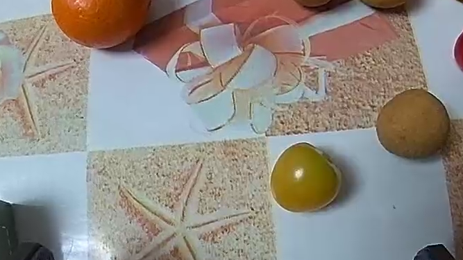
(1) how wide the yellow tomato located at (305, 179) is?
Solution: 2.1 centimetres
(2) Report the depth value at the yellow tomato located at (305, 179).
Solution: 12.9 centimetres
